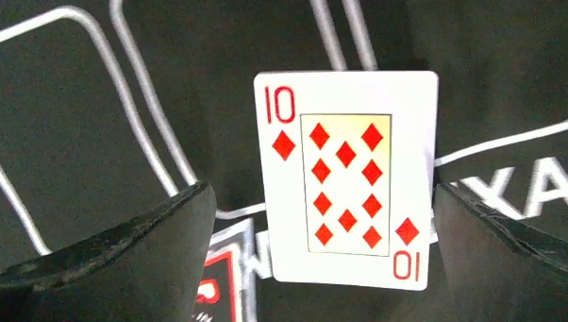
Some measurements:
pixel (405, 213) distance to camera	15 cm
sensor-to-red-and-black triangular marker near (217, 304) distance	18 cm
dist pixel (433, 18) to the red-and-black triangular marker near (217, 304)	14 cm
